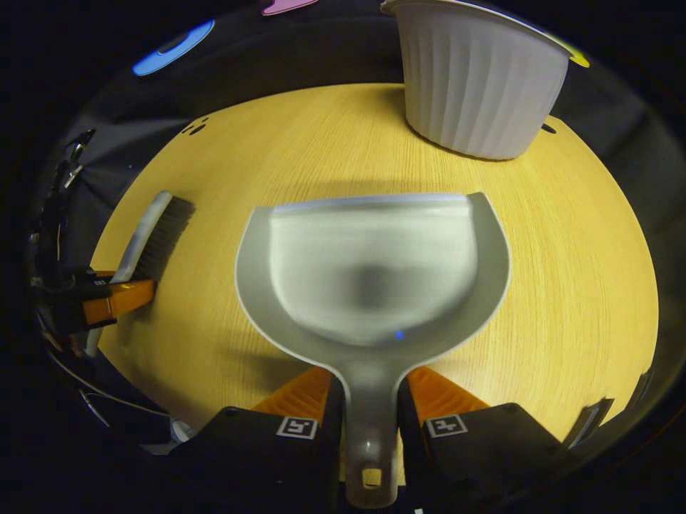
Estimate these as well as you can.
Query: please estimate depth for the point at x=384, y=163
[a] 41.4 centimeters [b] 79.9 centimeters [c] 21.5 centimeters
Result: c
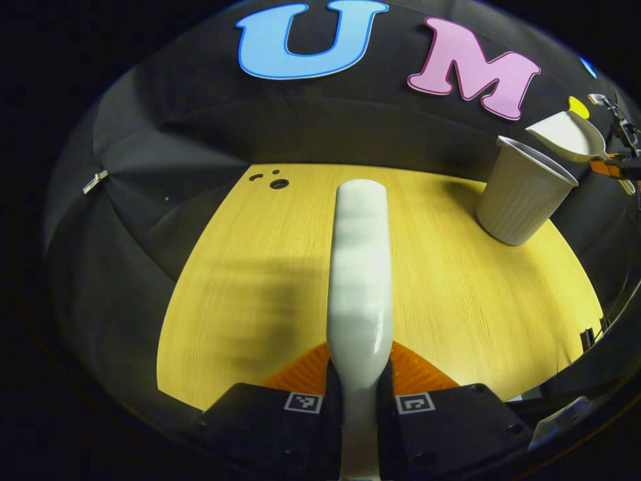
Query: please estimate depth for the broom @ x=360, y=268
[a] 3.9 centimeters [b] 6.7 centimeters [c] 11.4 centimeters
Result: c
